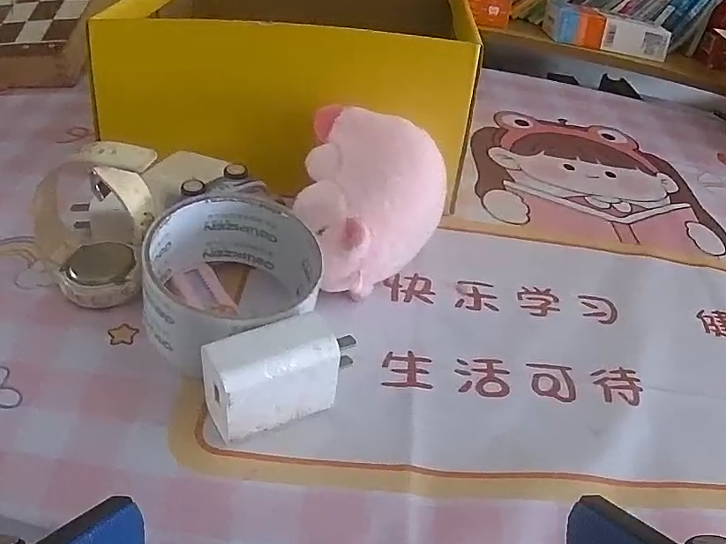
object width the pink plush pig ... 7.4cm
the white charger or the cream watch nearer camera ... The white charger
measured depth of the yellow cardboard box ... 36.4cm
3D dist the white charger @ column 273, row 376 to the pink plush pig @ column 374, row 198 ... 11.6cm
